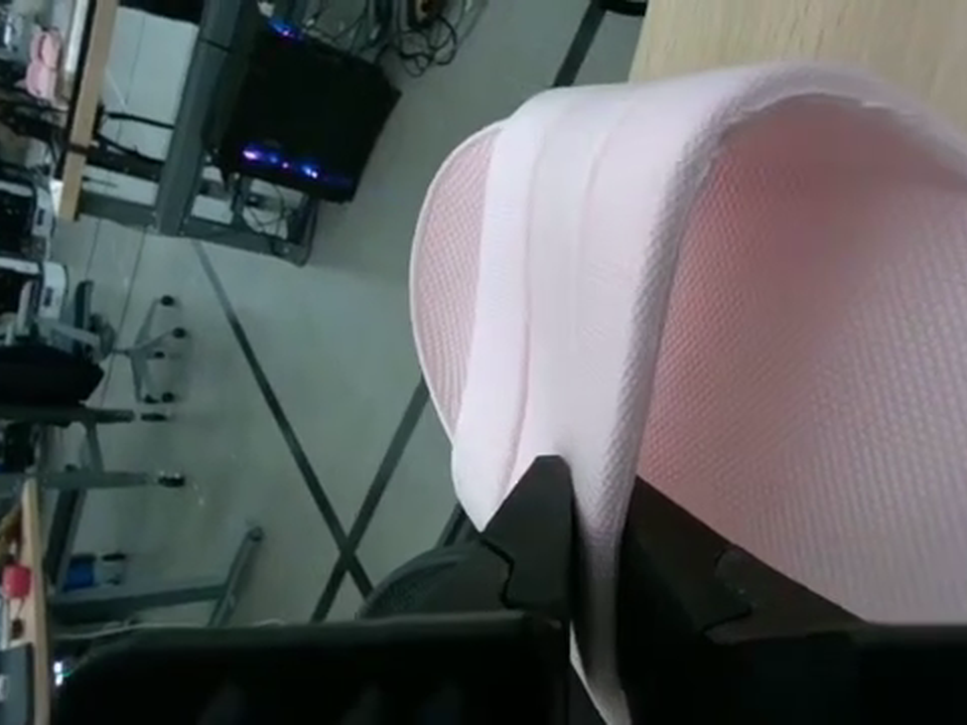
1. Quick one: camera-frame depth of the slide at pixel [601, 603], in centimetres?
8.7 cm
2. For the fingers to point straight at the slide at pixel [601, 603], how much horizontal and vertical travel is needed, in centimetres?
0.0 cm to the right and 0.4 cm down
